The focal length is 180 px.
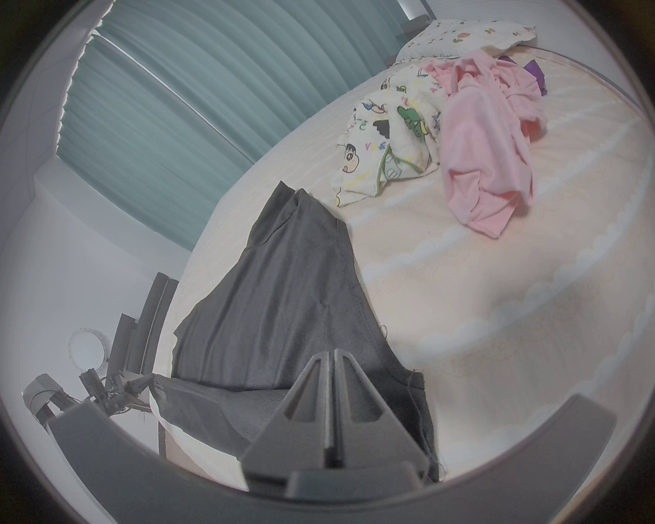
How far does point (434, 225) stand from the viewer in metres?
0.147

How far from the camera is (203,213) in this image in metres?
1.775

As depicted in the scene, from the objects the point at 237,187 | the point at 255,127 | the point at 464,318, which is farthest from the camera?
the point at 255,127

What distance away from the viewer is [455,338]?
9.8 cm

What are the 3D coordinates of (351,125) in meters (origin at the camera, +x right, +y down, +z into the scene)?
(0.050, -0.285, 0.310)

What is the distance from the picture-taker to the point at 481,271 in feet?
0.349

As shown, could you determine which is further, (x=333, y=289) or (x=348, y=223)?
(x=348, y=223)

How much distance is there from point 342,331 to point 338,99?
1115 mm

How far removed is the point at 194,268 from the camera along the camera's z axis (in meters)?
0.646

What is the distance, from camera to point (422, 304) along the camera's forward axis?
124 mm

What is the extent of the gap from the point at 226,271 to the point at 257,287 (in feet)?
0.555

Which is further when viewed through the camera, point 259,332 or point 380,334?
point 259,332

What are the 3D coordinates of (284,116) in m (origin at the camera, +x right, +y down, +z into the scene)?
(-0.336, -1.137, 1.116)

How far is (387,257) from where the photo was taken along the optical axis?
16.2 cm

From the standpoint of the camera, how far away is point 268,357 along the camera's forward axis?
18.0cm

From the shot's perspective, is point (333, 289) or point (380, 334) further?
point (333, 289)

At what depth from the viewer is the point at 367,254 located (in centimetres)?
17.6

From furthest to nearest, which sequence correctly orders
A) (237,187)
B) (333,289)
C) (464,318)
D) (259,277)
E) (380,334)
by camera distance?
(237,187), (259,277), (333,289), (380,334), (464,318)

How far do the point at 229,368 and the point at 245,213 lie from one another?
439 mm

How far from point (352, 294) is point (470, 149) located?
164mm

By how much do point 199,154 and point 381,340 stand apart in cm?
195.7

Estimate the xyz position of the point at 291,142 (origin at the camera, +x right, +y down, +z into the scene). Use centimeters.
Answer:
(-16.8, -56.3, 72.5)

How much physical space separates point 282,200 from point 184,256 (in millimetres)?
2602
